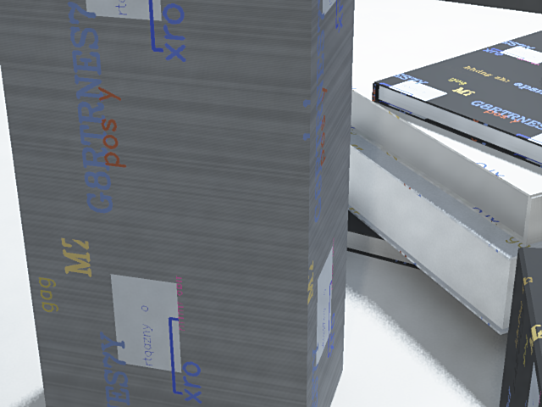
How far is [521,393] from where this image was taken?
0.192 meters

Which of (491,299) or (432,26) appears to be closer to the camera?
(491,299)

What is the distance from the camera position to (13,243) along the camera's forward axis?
0.477m

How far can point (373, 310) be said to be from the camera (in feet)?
1.388

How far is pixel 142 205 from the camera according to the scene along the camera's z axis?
0.302m

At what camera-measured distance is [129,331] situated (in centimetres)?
32.5

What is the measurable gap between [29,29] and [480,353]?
0.216m

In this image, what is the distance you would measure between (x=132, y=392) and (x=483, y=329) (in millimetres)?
153

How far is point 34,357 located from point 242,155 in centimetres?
15.7

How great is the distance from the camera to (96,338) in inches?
12.99

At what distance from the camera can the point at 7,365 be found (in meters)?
0.390

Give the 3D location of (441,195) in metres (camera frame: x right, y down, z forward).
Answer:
(0.071, -0.003, 0.418)

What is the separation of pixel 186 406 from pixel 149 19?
131 millimetres

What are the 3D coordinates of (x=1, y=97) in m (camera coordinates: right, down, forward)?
(-0.175, -0.069, 0.652)

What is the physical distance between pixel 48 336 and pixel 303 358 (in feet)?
0.288

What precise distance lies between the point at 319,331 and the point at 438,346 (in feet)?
0.297

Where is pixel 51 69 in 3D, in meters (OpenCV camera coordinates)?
(-0.063, -0.039, 0.289)

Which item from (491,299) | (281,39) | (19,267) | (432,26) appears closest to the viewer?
(281,39)

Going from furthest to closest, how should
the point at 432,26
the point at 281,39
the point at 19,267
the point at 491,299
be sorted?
the point at 432,26 → the point at 19,267 → the point at 491,299 → the point at 281,39

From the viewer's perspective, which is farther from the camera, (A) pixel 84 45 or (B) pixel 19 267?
(B) pixel 19 267

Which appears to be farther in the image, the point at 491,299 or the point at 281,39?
the point at 491,299

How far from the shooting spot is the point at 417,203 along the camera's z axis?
42.6 centimetres

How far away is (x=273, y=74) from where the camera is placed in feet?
0.892
